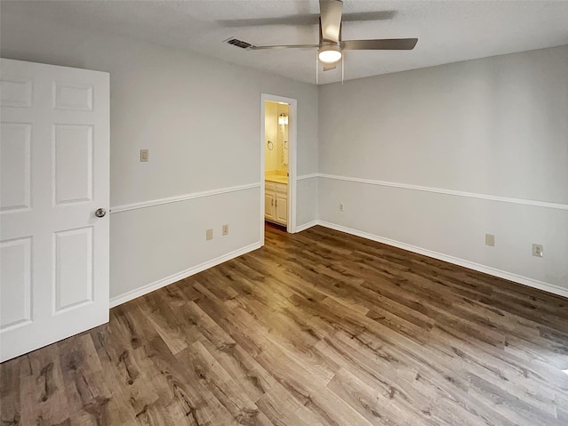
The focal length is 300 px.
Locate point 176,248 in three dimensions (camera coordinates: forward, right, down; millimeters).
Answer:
(3187, -1133, 374)

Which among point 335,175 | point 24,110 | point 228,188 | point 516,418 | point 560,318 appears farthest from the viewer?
point 335,175

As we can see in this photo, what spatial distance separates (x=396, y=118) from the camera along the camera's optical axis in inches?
159

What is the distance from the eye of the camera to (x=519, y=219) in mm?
3162

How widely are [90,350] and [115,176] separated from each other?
1377 mm

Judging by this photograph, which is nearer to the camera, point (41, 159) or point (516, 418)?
point (516, 418)

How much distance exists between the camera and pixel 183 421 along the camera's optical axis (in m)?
1.61

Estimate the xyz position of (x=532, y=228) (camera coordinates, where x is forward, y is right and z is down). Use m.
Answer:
(3.09, 2.55, 0.15)

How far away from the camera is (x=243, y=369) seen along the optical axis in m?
1.97

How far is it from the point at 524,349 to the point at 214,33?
3.42 metres

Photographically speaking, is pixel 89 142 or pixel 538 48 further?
pixel 538 48

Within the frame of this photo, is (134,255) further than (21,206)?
Yes

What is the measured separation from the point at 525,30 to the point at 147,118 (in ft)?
10.8

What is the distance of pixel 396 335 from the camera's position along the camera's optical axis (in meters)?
2.33

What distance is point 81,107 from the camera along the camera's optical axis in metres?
2.17

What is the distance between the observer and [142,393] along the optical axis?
1780 mm

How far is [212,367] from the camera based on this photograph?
199 cm

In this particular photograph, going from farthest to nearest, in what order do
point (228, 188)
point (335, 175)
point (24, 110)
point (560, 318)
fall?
1. point (335, 175)
2. point (228, 188)
3. point (560, 318)
4. point (24, 110)

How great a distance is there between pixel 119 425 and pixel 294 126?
13.0 feet

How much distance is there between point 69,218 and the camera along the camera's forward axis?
2207 mm

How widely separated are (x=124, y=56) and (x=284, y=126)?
349 centimetres

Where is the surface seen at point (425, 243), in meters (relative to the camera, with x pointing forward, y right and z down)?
(4.00, 1.87, 0.40)

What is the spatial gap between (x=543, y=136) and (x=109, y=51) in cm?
401
